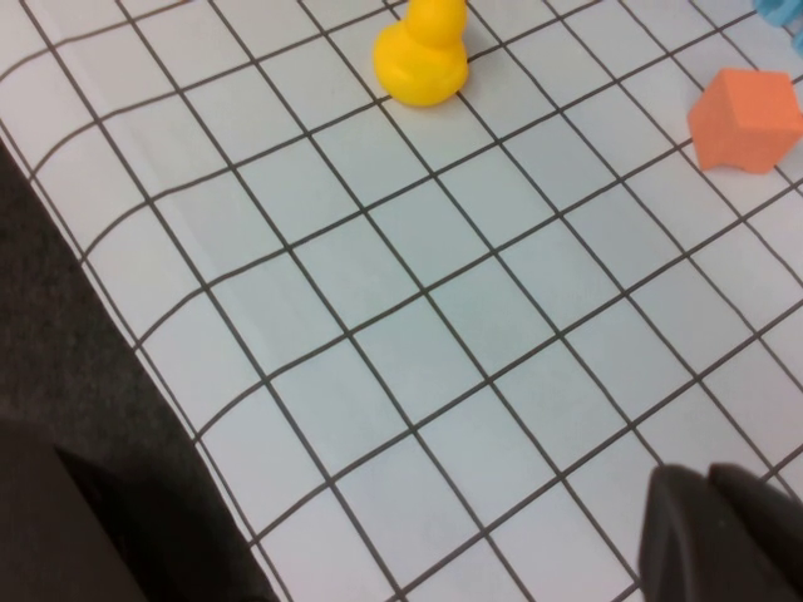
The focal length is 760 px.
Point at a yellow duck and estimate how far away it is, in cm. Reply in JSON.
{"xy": [419, 53], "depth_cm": 35.6}
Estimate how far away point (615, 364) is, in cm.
32.9
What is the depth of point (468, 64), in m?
0.390
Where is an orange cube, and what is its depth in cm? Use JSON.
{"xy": [745, 119], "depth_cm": 35.2}
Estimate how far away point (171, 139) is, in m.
0.347
